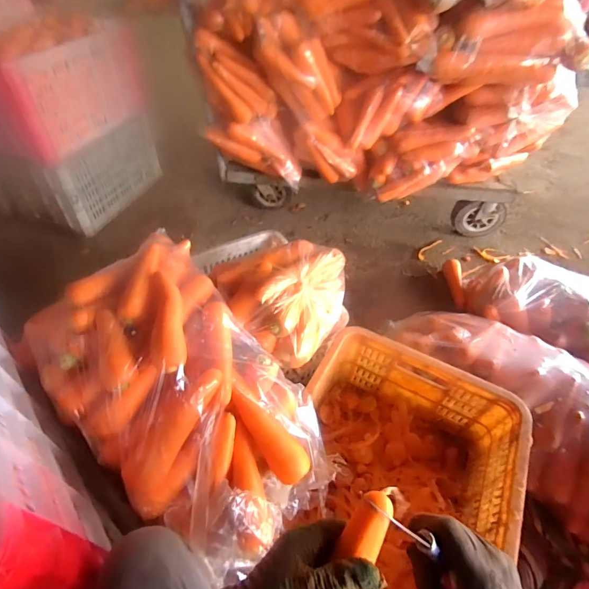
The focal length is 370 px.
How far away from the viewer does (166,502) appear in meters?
0.502

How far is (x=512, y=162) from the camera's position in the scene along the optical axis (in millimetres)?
1148

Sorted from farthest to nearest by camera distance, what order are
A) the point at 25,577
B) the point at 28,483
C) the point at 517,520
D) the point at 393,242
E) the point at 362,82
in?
1. the point at 393,242
2. the point at 362,82
3. the point at 517,520
4. the point at 28,483
5. the point at 25,577

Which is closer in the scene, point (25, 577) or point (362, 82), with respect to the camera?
point (25, 577)

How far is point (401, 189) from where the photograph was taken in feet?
3.834

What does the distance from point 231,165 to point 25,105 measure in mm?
614

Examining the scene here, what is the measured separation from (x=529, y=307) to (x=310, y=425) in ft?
2.276

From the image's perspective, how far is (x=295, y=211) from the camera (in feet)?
4.980

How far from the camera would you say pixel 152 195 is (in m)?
1.613

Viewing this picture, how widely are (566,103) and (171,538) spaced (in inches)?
50.25

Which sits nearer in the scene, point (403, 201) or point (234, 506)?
point (234, 506)

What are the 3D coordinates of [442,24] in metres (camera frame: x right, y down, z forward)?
(0.350, -0.643, 0.907)

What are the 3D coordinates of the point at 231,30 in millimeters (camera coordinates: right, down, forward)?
(-168, -690, 967)

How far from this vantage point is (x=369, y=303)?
124.5cm

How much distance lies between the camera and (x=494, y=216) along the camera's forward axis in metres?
1.370

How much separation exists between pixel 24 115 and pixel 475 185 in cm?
142.1

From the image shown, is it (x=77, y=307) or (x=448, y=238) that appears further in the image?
(x=448, y=238)

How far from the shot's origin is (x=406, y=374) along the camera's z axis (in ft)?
2.492

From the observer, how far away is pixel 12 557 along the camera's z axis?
0.866 feet

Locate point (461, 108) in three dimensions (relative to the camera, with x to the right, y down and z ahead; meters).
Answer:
(0.465, -0.519, 1.067)

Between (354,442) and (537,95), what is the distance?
0.973m

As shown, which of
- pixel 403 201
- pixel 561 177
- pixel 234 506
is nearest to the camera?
pixel 234 506

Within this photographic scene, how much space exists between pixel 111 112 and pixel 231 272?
3.389 ft
